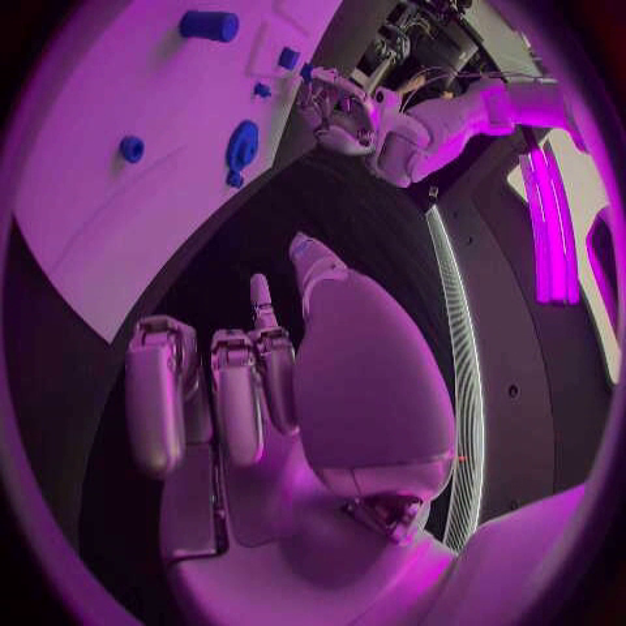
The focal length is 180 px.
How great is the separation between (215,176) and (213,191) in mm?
19

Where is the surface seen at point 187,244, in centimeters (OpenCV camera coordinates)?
(-17.9, -8.0, 21.7)

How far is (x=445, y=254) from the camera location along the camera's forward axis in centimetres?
206.8

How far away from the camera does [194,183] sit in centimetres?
15.4

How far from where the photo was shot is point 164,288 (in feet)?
0.660

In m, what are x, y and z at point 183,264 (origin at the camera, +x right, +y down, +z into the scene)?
(-0.191, -0.059, 0.225)

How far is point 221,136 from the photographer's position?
0.146 m

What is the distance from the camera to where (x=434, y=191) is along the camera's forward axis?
7.672 feet

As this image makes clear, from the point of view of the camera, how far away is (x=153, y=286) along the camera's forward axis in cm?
17.5

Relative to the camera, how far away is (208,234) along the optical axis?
260 mm

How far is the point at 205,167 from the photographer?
0.509 ft

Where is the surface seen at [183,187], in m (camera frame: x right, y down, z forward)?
(-0.132, -0.106, 0.139)

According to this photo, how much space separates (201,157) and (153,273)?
118mm

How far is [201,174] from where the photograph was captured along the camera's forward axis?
156 millimetres
